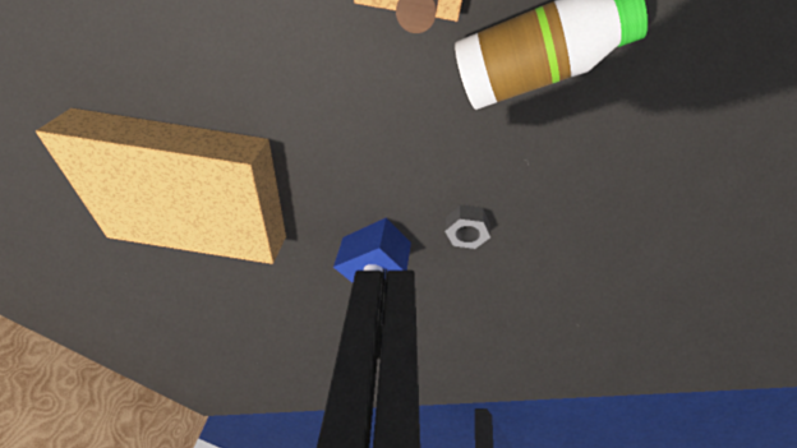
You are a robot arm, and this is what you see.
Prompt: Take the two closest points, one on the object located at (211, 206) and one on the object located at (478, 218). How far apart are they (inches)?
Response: 6.8 inches.

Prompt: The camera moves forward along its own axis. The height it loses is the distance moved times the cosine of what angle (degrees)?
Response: 46°.

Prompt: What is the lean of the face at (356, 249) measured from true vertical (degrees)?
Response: 1°.

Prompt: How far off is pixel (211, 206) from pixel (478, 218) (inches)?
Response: 9.9 inches.

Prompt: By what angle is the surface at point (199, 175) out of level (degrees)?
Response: 0°.

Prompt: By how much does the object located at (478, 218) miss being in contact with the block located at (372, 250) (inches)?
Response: 2.0 inches.

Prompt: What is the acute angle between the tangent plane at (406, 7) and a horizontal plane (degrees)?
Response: 0°.

